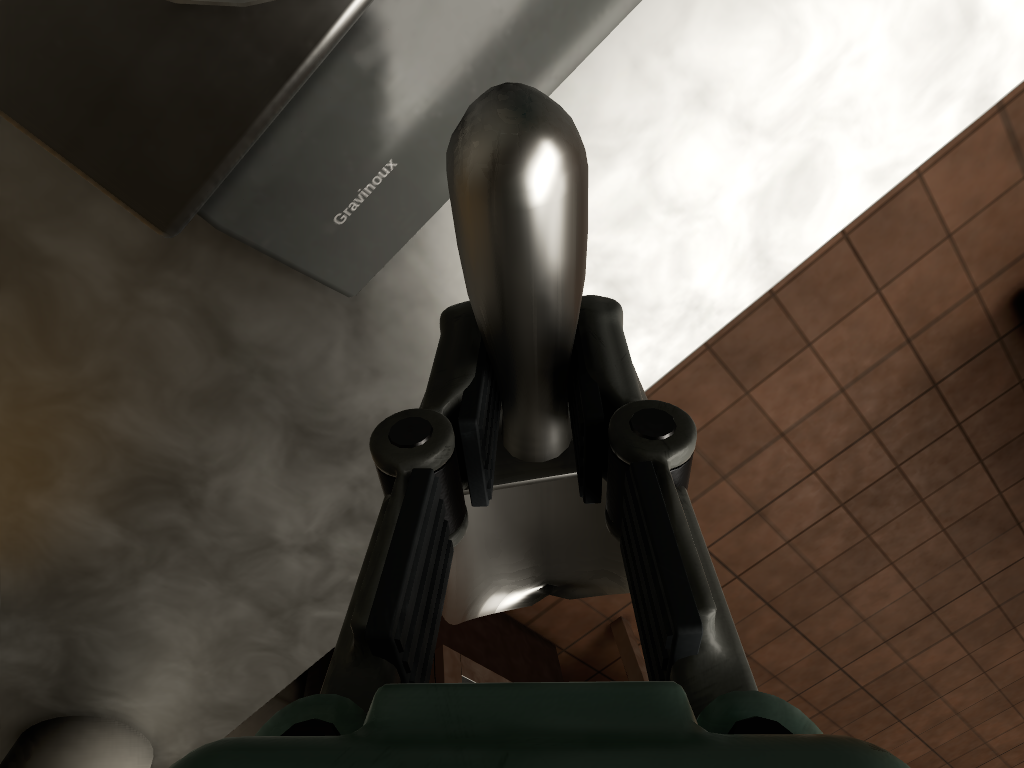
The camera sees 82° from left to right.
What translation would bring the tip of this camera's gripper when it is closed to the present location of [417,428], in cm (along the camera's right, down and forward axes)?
(-2.2, 1.0, -3.2)

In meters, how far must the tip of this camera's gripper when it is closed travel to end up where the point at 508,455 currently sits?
0.024

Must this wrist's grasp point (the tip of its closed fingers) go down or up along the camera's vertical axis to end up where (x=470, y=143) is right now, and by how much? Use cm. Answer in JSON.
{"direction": "up", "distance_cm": 3.1}

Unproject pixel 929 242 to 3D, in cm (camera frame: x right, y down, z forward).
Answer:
(101.6, -34.4, 143.2)

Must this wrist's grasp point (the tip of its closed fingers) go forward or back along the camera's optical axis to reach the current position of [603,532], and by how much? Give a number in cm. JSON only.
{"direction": "forward", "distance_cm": 7.9}

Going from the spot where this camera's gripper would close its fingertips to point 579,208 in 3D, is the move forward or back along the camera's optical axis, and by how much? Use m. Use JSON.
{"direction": "back", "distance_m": 0.047}

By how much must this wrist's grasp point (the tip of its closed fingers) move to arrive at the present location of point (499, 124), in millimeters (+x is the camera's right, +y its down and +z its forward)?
(-6, -33, -57)

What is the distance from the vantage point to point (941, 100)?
383 mm

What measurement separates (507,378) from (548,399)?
12 millimetres

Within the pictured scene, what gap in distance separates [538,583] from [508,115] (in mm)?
216

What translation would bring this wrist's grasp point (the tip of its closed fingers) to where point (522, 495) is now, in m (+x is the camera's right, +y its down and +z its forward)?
(-0.001, 0.040, 0.065)

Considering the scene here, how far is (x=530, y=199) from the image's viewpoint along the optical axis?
8.3 cm

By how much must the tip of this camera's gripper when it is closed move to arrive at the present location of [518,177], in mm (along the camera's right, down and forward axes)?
(-4, -26, -56)

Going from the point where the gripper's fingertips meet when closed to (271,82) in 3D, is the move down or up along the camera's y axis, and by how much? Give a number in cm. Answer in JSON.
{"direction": "up", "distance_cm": 11.9}

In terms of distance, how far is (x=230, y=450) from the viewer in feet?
1.429

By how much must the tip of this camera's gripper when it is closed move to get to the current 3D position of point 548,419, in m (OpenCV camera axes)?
(0.003, 0.010, -0.003)

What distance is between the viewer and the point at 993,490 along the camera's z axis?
1909 mm

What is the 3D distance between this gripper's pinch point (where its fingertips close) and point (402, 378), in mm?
302

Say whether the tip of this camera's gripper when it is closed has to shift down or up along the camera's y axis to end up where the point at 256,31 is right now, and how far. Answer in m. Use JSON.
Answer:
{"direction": "up", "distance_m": 0.134}
